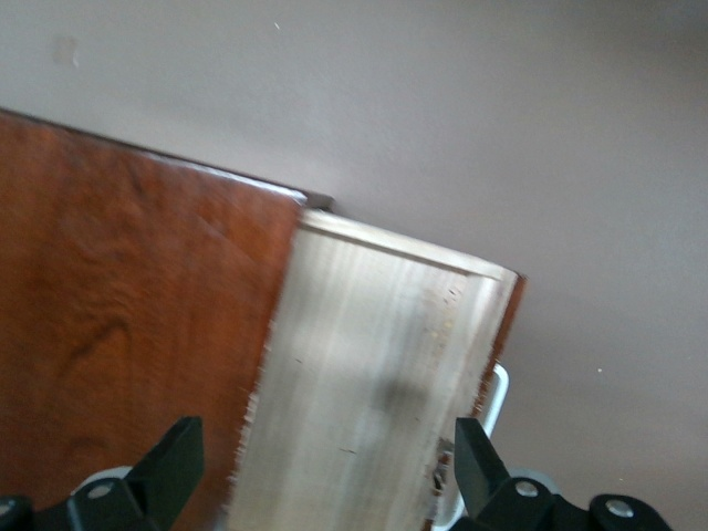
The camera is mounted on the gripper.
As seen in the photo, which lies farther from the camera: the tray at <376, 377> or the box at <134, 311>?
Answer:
the tray
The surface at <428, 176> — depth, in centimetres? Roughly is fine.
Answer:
48 cm
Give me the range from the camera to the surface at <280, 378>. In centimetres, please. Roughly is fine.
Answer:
38 cm
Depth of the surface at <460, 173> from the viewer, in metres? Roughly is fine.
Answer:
0.48 m
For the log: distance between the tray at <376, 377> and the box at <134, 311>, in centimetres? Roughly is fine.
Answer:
21 cm
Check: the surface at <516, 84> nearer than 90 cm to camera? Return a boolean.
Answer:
true
